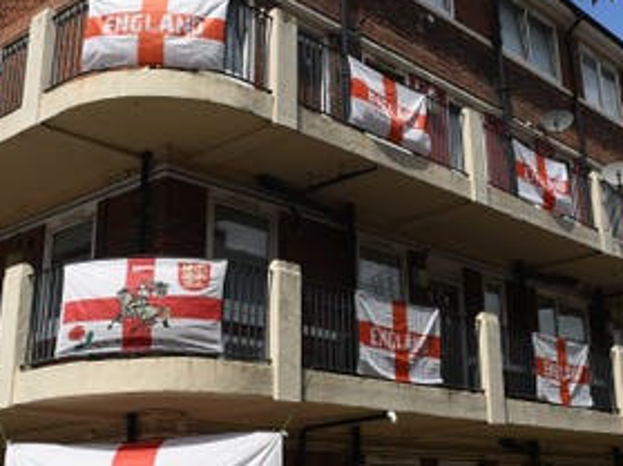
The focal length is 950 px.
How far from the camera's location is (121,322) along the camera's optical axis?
401 inches

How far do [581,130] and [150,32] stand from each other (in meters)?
12.2

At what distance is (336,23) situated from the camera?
14.6 metres

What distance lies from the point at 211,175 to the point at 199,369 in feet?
11.1

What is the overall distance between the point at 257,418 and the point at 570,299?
9.15 metres

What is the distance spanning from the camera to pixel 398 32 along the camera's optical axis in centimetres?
1596

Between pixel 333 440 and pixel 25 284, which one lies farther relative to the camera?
pixel 333 440

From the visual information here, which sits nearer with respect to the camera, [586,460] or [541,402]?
[541,402]

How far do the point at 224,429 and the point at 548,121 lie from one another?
9.56 m

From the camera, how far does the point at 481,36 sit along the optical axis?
1800 centimetres

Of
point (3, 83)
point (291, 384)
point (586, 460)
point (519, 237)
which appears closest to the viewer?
point (291, 384)

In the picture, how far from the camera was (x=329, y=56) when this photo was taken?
12.8 meters

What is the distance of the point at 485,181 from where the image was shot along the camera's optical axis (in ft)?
46.2

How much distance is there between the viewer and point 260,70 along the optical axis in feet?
38.5

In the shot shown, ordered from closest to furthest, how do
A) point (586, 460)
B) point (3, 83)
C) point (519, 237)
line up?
1. point (3, 83)
2. point (519, 237)
3. point (586, 460)

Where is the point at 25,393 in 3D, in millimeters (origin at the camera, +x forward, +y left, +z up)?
(10645, 3044, -1707)

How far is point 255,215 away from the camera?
13.2 m

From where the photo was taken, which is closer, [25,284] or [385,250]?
[25,284]

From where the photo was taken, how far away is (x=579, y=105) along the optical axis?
20450 millimetres

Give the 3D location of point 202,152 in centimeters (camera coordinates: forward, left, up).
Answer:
(1221, 138, 103)

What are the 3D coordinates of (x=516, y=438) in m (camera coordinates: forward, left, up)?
(15.69, -3.40, -3.38)

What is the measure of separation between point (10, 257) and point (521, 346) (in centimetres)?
820

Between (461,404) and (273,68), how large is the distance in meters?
5.06
